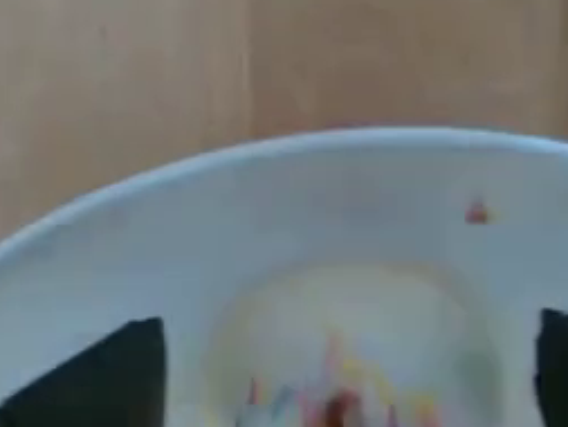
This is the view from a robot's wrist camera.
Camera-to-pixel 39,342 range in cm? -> 11.4 centimetres
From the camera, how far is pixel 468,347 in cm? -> 11.9 centimetres
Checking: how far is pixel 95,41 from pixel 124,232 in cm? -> 3.0 centimetres
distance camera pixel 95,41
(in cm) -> 11.2 centimetres
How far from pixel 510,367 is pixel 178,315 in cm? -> 5.5 centimetres
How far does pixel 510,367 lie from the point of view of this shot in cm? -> 11.9 centimetres
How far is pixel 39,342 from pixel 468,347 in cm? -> 6.9 centimetres
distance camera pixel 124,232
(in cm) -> 10.9 centimetres
